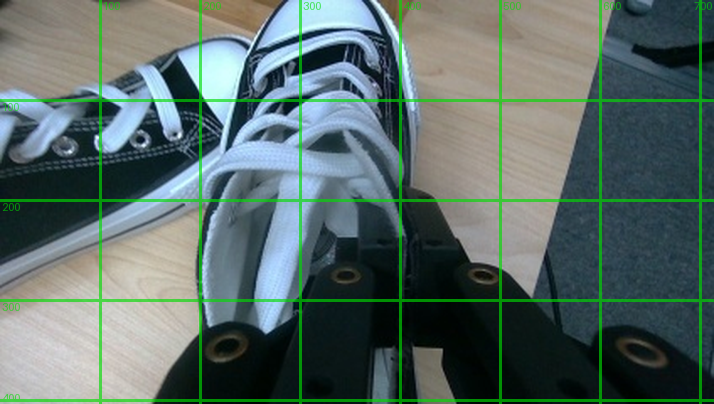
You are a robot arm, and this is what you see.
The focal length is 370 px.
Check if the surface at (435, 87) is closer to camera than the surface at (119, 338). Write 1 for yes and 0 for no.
0
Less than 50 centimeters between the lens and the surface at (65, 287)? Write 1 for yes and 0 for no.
1
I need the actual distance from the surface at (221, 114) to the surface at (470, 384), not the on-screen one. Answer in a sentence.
The direct distance between the surface at (221, 114) and the surface at (470, 384) works out to 19 centimeters.
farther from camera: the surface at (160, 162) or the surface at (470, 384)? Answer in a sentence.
Given the surface at (160, 162) and the surface at (470, 384), the farther one from the lens is the surface at (160, 162).
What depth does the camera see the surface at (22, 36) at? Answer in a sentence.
The range from the camera to the surface at (22, 36) is 27 centimeters.
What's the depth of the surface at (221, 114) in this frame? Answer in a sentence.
Along the camera's viewing axis, the surface at (221, 114) is 21 centimeters out.
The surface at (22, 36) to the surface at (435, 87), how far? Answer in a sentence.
The surface at (22, 36) and the surface at (435, 87) sit about 31 centimeters from each other.
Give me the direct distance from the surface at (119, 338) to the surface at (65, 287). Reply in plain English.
Straight-line distance, the surface at (119, 338) to the surface at (65, 287): 5 centimeters.
